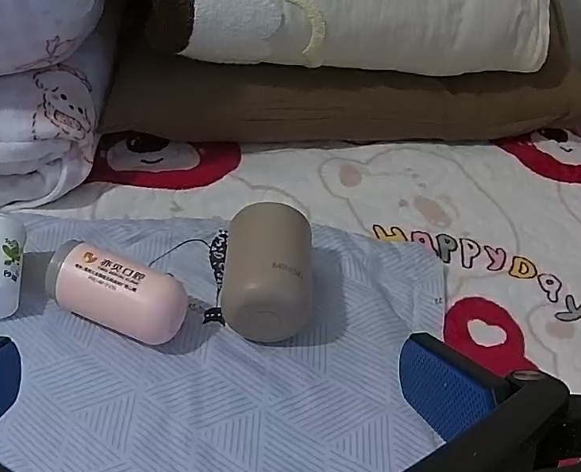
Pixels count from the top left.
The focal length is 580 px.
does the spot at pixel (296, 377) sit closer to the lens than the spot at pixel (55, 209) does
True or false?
true
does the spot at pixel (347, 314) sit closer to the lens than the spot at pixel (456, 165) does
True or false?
true
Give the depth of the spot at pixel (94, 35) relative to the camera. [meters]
0.706 m
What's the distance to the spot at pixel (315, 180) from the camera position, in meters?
0.706 m
